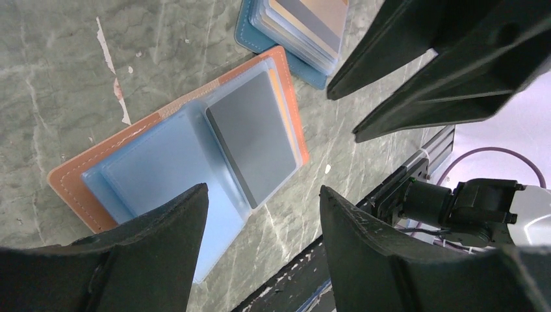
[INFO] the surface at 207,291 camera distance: 8.2in
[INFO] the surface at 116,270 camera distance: 2.5in
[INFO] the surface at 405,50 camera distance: 6.6in
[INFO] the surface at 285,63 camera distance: 8.0in
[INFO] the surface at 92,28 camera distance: 5.0in
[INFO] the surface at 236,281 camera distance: 8.9in
